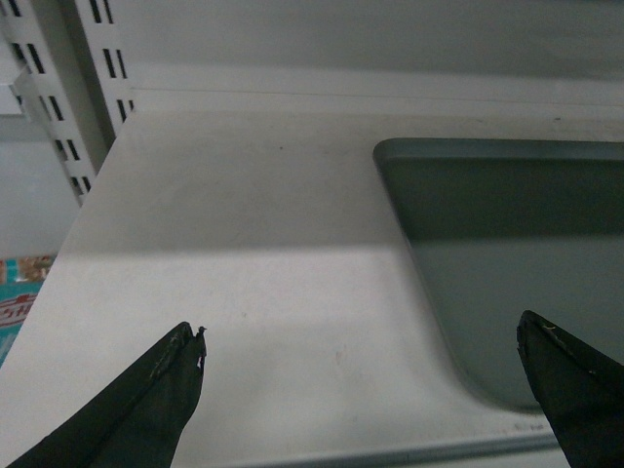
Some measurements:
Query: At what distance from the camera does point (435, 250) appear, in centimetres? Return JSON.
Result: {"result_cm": 27.8}
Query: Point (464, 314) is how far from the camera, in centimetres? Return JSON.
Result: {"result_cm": 23.8}
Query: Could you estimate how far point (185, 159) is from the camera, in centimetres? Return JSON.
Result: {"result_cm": 34.7}
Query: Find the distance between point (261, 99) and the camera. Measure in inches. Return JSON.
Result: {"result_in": 16.3}
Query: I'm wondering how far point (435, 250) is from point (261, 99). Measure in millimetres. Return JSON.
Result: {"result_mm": 250}
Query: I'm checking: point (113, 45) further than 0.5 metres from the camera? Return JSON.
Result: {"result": false}
